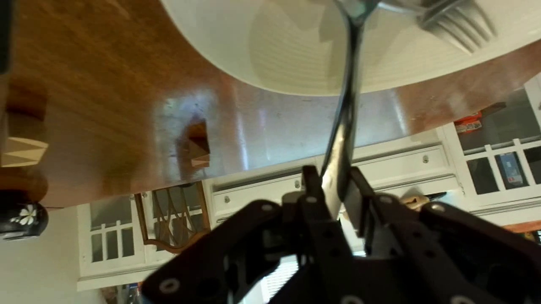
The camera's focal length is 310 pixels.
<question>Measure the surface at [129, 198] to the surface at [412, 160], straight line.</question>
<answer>1635 millimetres</answer>
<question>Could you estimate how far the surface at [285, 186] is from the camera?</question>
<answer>1763 millimetres</answer>
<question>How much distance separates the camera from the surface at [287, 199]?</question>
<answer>137 millimetres</answer>
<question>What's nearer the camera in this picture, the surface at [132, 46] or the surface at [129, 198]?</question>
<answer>The surface at [132, 46]</answer>
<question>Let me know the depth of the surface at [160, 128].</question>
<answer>294 millimetres</answer>
